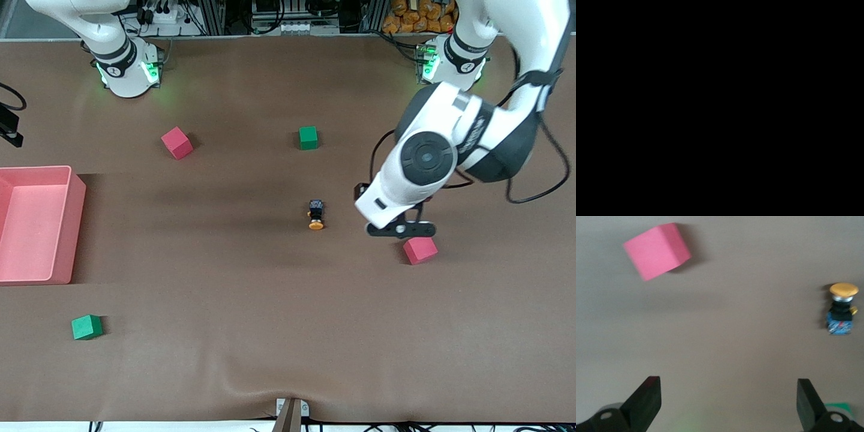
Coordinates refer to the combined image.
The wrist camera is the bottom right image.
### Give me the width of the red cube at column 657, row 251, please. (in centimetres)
Approximately 7.9 centimetres.

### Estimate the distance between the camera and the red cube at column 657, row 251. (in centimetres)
Approximately 31.6 centimetres.

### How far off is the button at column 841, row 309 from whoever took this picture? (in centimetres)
Approximately 35.9 centimetres.

